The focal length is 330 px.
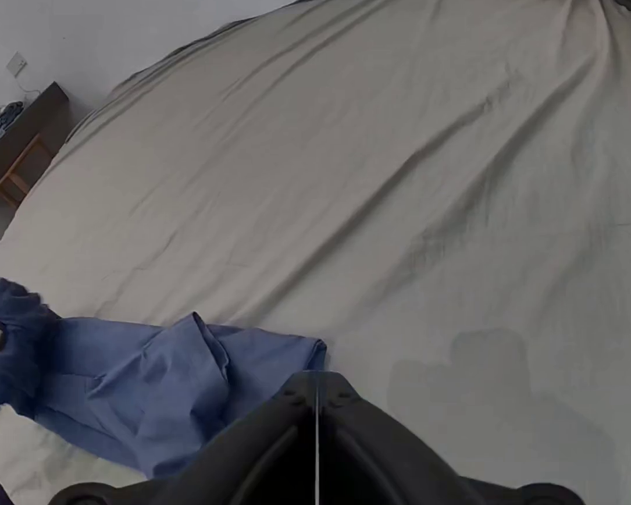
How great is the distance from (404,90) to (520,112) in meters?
0.163

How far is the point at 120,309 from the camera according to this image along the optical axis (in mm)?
363

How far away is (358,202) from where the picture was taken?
0.321 meters

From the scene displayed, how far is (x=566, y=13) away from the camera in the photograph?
0.415m

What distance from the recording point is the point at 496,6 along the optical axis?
50.6cm

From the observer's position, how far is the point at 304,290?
28.7 cm

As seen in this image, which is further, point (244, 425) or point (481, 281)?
point (481, 281)

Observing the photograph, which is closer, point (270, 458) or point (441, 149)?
point (270, 458)

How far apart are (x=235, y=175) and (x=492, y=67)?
15.76 inches

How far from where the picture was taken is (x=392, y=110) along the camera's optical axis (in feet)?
1.289

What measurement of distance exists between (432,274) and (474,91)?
0.904 ft

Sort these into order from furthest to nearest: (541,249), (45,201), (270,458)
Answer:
1. (45,201)
2. (541,249)
3. (270,458)

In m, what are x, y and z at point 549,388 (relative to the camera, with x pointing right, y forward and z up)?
(0.155, 0.173, -0.092)

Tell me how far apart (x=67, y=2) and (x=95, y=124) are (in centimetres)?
70.1

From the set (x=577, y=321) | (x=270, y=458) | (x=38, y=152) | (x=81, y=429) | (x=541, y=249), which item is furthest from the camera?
(x=38, y=152)

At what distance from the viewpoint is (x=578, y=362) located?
17.4 centimetres

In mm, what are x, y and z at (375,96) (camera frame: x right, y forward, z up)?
(85, 426, 219)

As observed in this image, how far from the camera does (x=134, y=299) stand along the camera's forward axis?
1.198 feet

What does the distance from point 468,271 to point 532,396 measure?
0.351 feet

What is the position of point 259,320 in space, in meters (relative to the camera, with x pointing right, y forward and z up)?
(-0.049, 0.285, -0.060)

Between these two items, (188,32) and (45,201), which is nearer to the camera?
(45,201)

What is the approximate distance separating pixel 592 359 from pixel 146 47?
1.670 meters

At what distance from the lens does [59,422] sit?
0.857 ft
